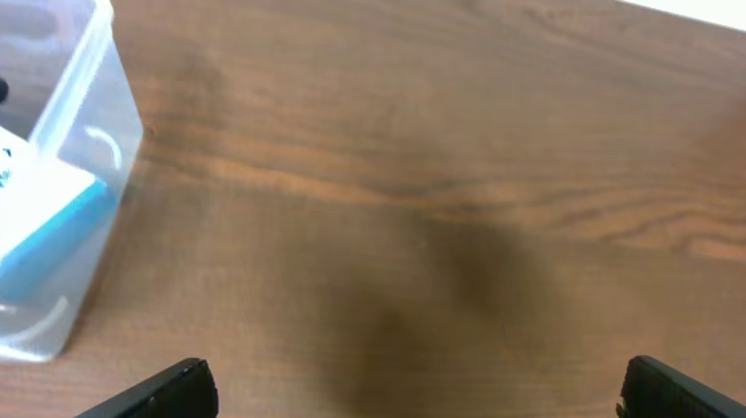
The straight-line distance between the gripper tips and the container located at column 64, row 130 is 19.9 centimeters.
